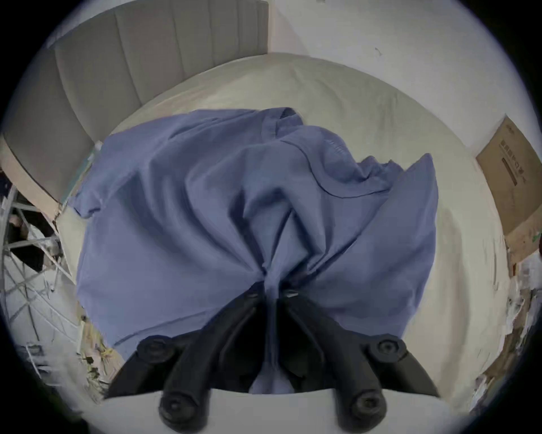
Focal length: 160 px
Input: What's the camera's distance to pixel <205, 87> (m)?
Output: Around 0.263 metres.
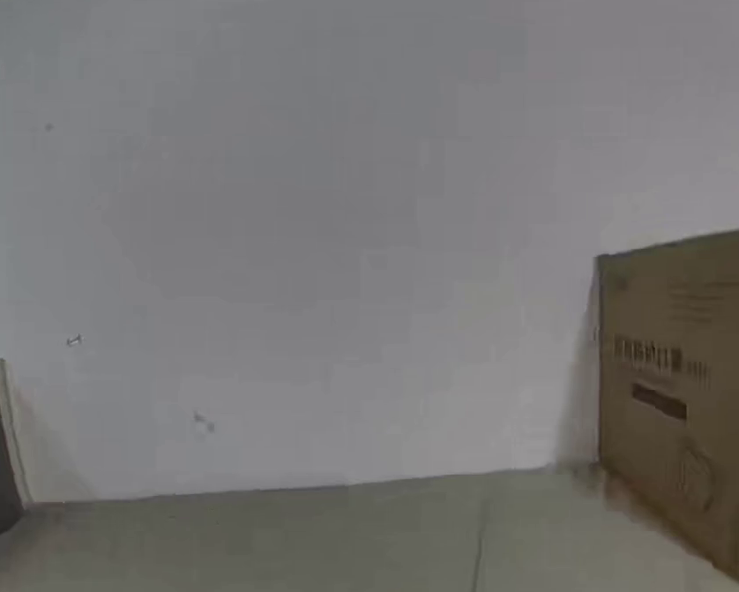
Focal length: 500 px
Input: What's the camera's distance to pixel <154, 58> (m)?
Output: Around 1.138 metres.
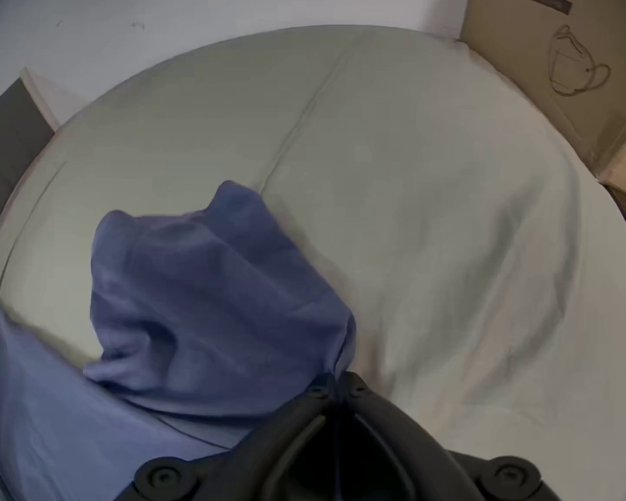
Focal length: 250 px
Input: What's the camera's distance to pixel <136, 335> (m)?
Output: Around 0.117 metres.
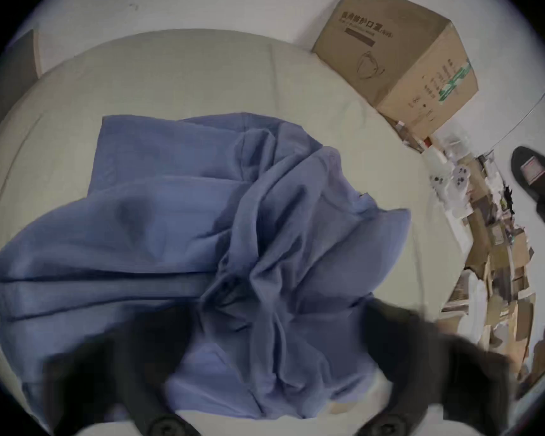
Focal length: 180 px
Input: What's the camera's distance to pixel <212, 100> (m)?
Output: Around 0.212 metres.
